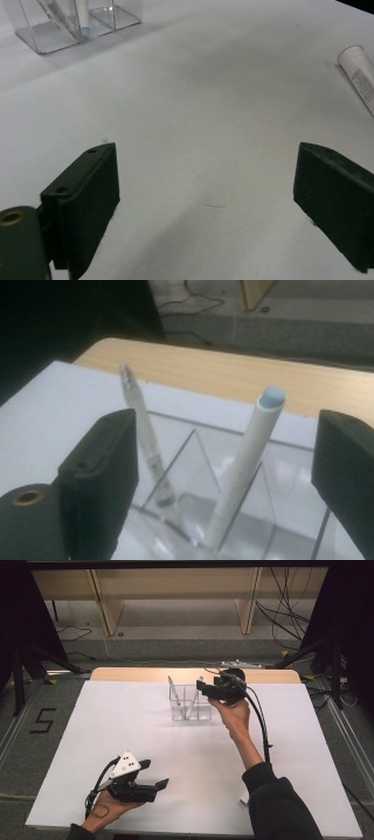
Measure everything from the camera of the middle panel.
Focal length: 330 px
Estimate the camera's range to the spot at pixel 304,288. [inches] 70.2
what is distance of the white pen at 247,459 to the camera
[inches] 7.0
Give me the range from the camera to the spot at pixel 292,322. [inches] 63.0
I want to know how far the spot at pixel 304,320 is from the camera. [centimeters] 158.6
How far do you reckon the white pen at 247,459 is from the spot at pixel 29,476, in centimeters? 27.4
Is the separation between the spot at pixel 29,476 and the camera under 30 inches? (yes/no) Yes
